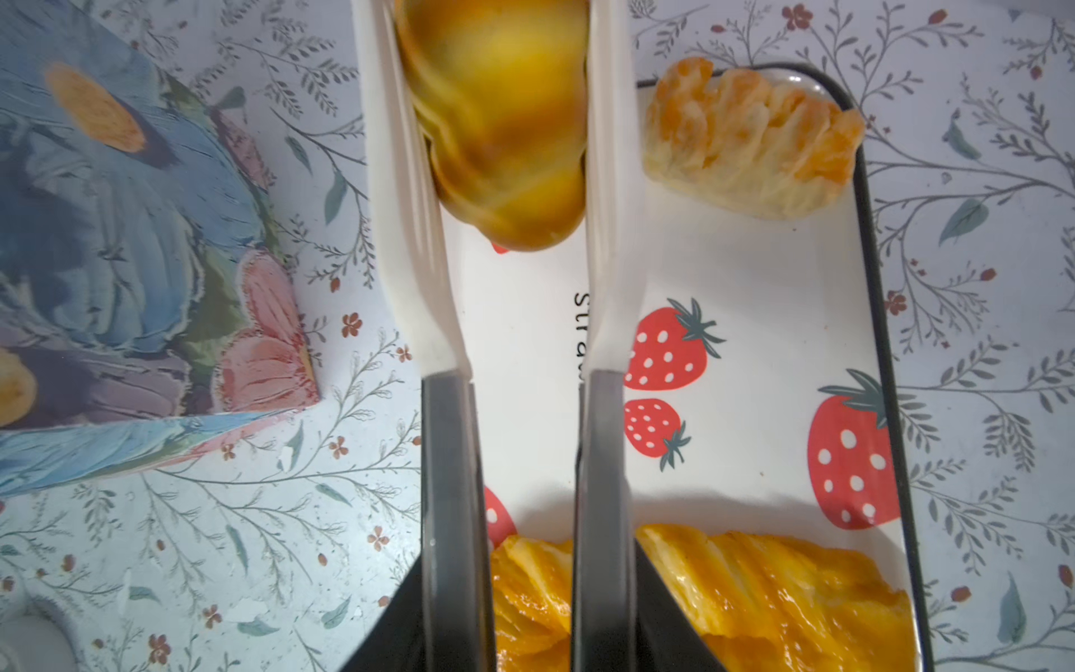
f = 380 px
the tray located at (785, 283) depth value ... 22.5 cm.
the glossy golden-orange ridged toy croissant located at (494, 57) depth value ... 7.9 cm.
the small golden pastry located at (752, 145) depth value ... 19.4 cm.
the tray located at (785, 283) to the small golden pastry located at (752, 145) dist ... 8.1 cm.
